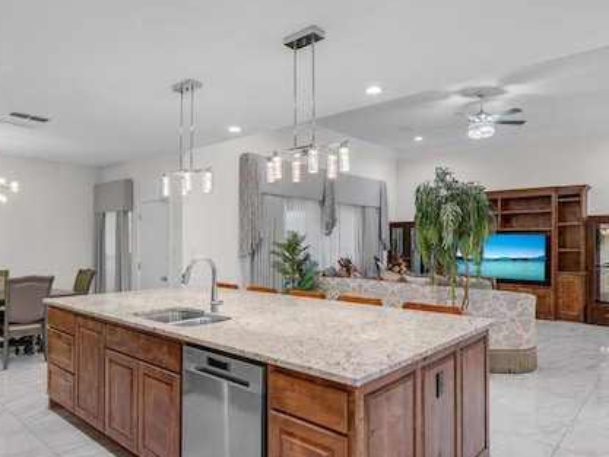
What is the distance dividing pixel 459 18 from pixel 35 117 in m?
4.20

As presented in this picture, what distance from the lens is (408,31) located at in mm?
2855

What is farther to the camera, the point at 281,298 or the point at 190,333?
the point at 281,298

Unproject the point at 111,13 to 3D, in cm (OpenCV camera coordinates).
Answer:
(-111, -123, 255)

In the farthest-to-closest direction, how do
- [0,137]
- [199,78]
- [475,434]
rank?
[0,137]
[199,78]
[475,434]

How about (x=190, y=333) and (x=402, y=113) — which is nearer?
(x=190, y=333)

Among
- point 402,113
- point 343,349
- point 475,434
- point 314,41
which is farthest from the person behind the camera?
point 402,113

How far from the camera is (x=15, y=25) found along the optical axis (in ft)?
8.67

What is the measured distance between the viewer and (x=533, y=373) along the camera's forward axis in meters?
4.43

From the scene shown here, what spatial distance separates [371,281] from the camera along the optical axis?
18.2 feet

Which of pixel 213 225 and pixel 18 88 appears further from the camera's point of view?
pixel 213 225

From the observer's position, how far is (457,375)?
220 cm

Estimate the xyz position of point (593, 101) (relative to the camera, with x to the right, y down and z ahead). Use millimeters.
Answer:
(3753, -1651, 6102)

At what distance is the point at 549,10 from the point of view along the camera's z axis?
2642mm

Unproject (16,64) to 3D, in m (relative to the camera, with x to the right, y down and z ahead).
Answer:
(-2.11, -1.20, 3.21)

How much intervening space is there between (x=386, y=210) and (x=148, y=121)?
17.1 ft

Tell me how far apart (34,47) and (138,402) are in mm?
2402

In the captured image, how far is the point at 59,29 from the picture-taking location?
272 cm

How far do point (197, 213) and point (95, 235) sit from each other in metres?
2.69

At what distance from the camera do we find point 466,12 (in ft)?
8.68

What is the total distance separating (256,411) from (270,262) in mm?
4423

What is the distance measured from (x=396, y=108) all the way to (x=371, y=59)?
307 cm

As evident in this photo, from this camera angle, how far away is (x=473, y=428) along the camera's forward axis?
239cm
